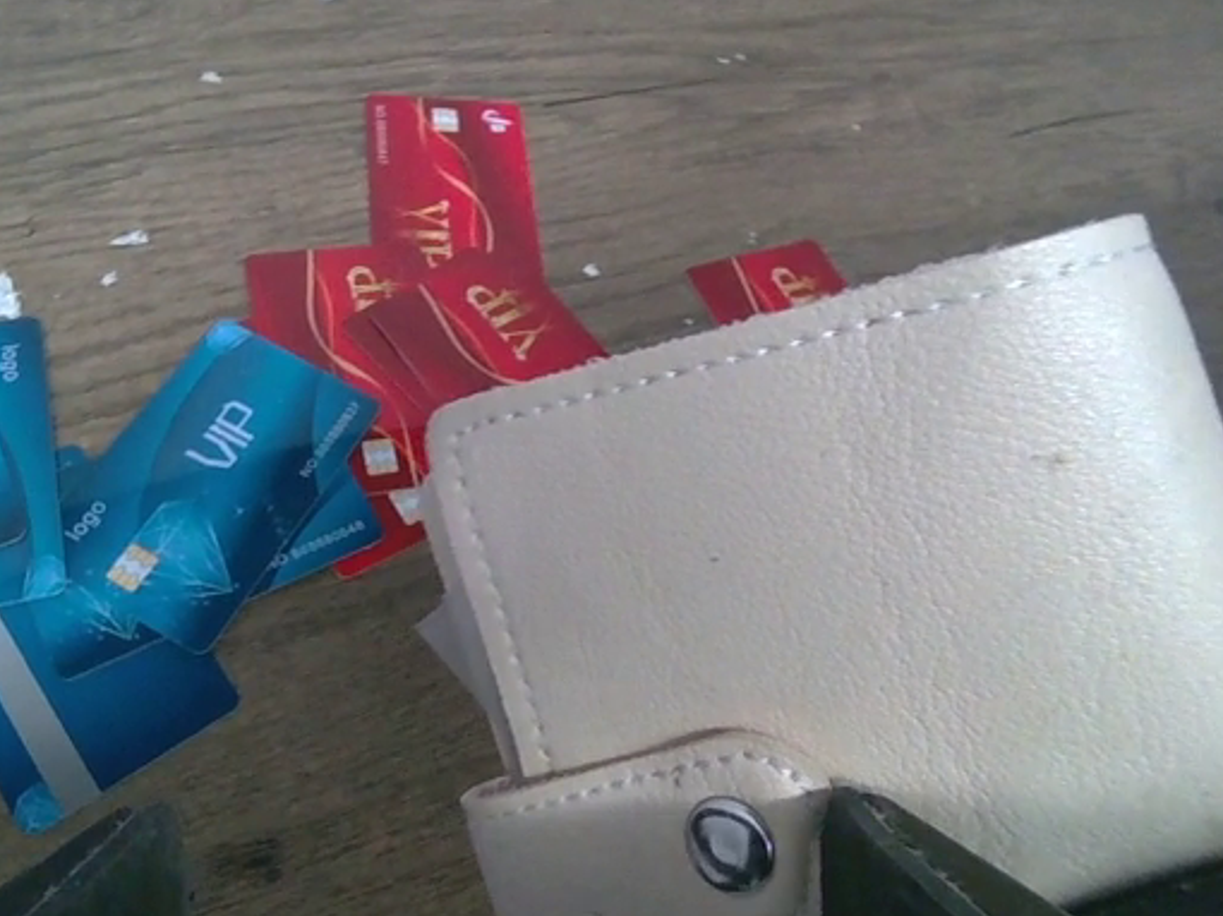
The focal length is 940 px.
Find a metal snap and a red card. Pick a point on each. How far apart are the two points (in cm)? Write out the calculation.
Metal snap: at (730, 842), depth ≈ 9.2 cm
Red card: at (452, 190), depth ≈ 30.8 cm
Gap across the image ≈ 14.4 cm
Depth gap = 30.8 − 9.2 = 21.6 cm
Distance = √(gap across the image² + depth gap²) = √(14.4² + 21.6²) = 26.0 cm
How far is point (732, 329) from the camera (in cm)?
8.5
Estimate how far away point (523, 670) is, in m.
0.097
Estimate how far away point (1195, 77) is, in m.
0.409
